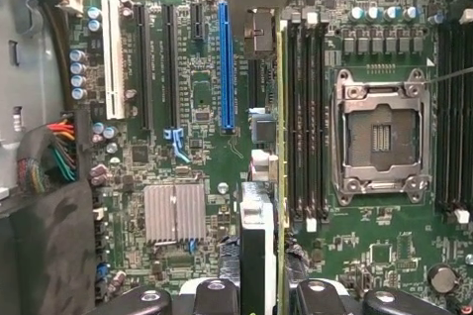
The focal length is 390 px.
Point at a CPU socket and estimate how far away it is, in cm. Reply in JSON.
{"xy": [381, 119], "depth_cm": 29.3}
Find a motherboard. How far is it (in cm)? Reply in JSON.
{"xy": [387, 157], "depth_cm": 29.6}
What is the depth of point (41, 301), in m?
0.20
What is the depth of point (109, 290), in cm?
29.5
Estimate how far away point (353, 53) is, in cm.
29.1
